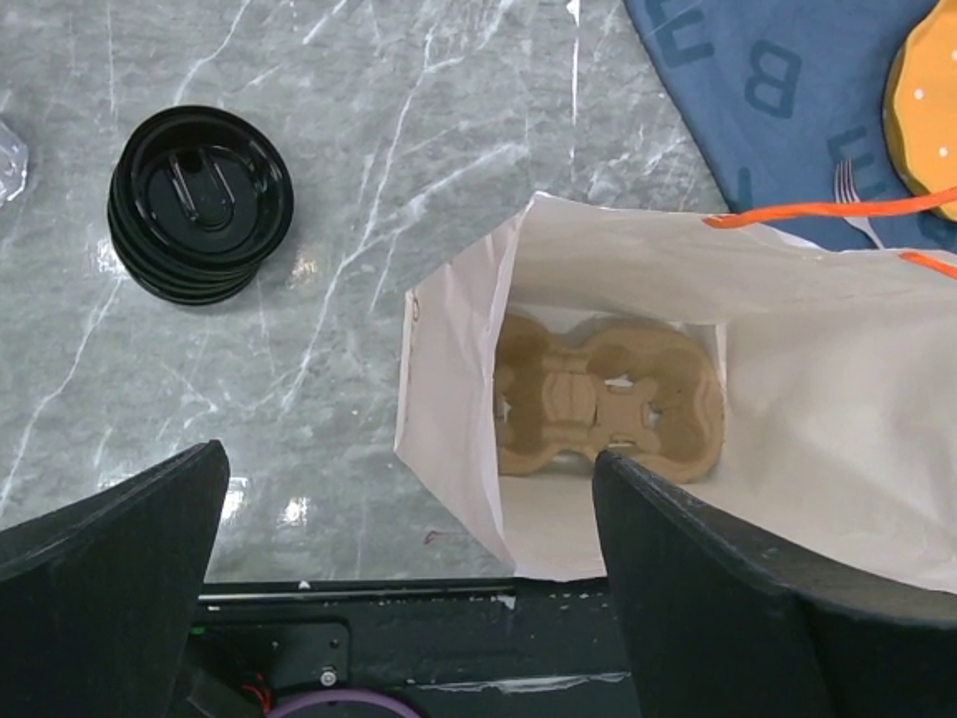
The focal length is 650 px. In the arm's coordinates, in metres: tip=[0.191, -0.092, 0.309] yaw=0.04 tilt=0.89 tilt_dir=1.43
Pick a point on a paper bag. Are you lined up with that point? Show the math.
Paper bag: pixel (840, 349)
Where the gripper would land if lowered straight down: (330, 403)
Error right in the image ≈ 0.249 m
Error up in the image ≈ 0.036 m
Image right, in the arm's axes = (cos(yaw), sin(yaw)) = (cos(0.04), sin(0.04)) = (0.999, 0.040)
Image up, in the arm's axes = (-sin(yaw), cos(yaw)) = (-0.040, 0.999)
Move = error right * image right + error up * image up = 0.249 * (0.999, 0.040) + 0.036 * (-0.040, 0.999) = (0.247, 0.046) m
Target = tip + move = (0.191, -0.092) + (0.247, 0.046) = (0.438, -0.046) m
Length of the move = sqrt(0.247^2 + 0.046^2) = 0.251 m
Lined up (within 0.02 m)? 0.251 >= 0.02, so no
